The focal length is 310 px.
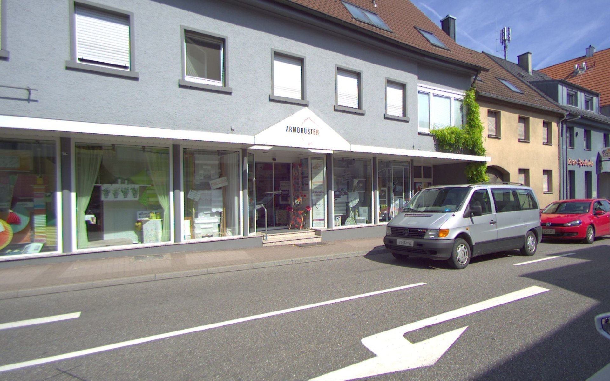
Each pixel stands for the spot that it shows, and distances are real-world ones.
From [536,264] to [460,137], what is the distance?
8066 millimetres

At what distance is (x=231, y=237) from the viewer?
8.69 meters

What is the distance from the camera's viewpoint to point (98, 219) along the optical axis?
8239mm

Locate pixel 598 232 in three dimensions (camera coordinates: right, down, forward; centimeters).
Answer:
(1143, 150, 1229)

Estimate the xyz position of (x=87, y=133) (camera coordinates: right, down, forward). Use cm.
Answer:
(-494, -128, 703)

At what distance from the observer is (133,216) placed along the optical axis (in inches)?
323

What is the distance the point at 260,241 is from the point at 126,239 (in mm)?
3391

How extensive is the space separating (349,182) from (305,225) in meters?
2.50

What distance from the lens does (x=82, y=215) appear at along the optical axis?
7.08 metres

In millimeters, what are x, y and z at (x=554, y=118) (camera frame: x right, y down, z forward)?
(14553, -4181, 18424)

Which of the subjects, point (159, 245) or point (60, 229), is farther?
point (159, 245)

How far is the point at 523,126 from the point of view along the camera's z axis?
55.7ft

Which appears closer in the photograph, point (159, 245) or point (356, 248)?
point (159, 245)

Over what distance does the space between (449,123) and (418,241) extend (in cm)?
876

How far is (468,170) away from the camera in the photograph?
553 inches

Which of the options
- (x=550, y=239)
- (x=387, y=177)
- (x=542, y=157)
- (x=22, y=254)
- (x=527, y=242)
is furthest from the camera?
(x=542, y=157)

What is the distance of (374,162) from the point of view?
11.6 metres

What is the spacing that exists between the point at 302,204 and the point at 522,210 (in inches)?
256

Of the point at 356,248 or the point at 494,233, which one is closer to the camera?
the point at 494,233

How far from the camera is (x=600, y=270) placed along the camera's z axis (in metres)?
6.00

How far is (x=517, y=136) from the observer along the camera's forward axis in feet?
55.7

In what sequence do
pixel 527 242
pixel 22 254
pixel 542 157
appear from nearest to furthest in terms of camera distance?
1. pixel 22 254
2. pixel 527 242
3. pixel 542 157

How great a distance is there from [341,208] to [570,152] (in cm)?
1727
